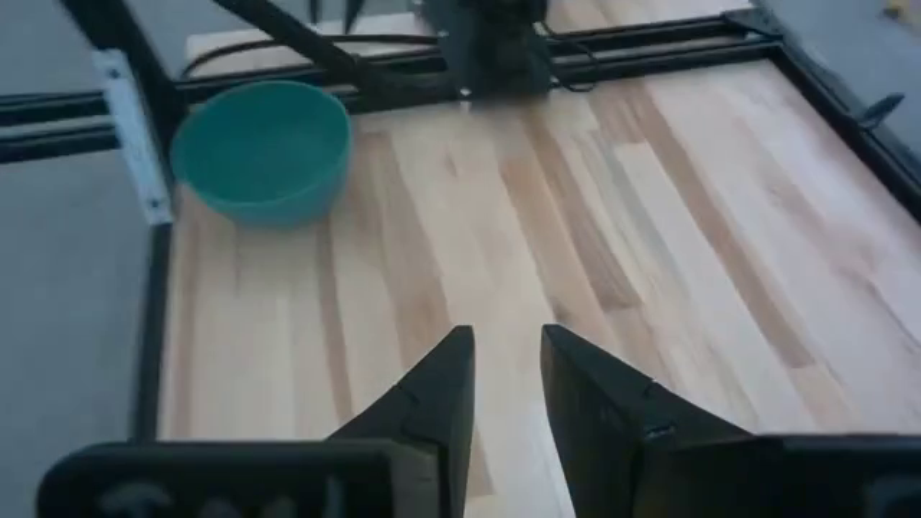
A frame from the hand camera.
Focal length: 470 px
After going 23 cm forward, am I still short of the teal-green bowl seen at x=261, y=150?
Yes.
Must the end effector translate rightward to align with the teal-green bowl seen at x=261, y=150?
No.
